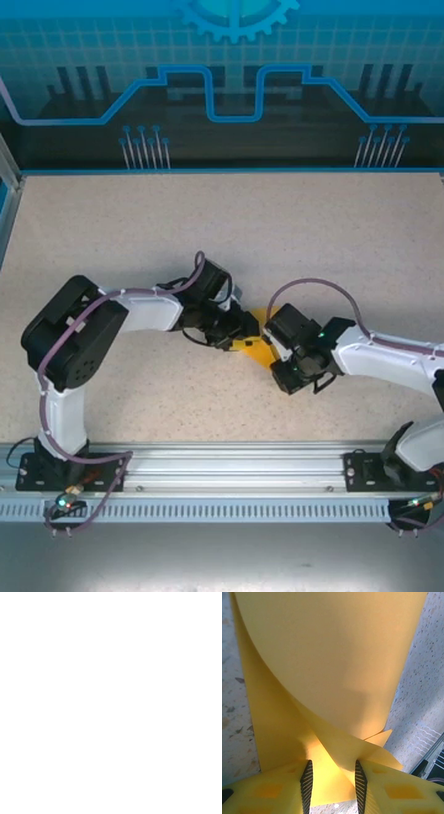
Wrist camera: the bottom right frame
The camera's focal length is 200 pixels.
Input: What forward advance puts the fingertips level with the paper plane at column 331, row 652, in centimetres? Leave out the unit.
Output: 0.7
